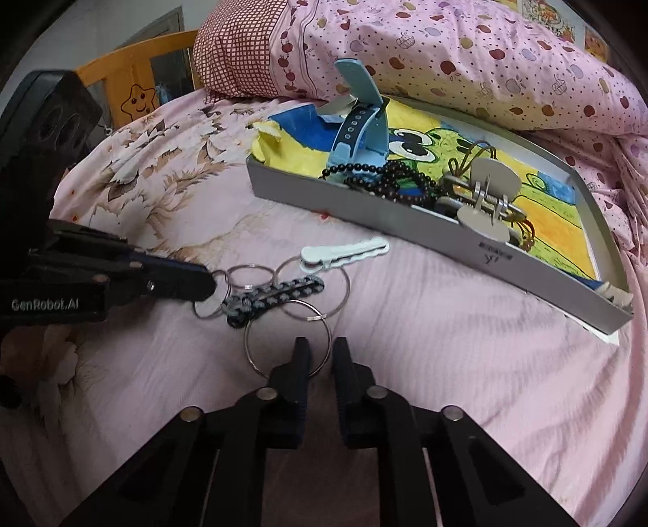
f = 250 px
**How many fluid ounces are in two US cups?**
16 fluid ounces

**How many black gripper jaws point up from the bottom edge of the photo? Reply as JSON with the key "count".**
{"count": 2}

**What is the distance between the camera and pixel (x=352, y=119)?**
15.1 cm

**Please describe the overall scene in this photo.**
A black robot gripper reaches over a bed with a pink floral sheet, where metal rings and hair clips are lying. Beside them is a shallow grey box with a colourful cartoon lining, holding a blue clip, a string of black beads and a grey claw clip. A patterned pink pillow and a wooden headboard are in the background.

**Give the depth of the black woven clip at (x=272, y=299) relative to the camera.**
12.8 cm

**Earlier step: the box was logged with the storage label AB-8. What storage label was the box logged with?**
AB-8

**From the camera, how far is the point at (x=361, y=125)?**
14.8 cm

